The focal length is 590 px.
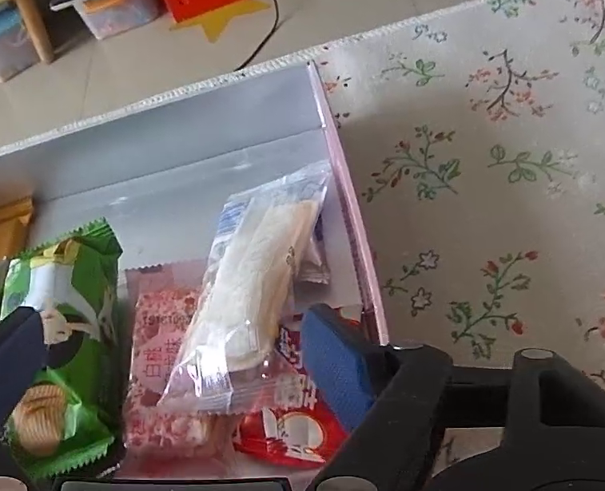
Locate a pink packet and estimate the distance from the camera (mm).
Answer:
[161, 374], 221 mm

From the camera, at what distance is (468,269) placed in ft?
0.827

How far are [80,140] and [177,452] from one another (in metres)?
0.186

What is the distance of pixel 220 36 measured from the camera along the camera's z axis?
0.977 metres

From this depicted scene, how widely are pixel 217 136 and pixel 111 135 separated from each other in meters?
0.058

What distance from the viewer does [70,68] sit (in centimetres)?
105.5

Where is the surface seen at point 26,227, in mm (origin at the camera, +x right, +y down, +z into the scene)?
(-160, -9, 323)

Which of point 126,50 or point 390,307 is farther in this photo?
point 126,50

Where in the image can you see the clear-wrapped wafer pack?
[249,302]

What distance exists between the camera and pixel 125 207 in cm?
32.0

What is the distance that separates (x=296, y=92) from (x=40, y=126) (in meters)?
0.825

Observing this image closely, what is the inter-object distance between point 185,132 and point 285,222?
103mm

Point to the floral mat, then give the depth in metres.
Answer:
(573, 182), 0.261 metres

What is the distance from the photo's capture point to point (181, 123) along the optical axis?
1.010 ft

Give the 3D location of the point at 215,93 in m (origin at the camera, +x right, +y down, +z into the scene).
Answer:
(-0.044, -0.078, 0.297)

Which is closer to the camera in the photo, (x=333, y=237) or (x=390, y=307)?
(x=390, y=307)

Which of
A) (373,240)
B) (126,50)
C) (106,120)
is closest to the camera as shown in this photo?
(373,240)

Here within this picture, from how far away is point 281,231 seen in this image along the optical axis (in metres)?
0.237

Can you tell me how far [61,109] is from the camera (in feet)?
3.239

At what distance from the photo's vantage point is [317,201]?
0.254 meters
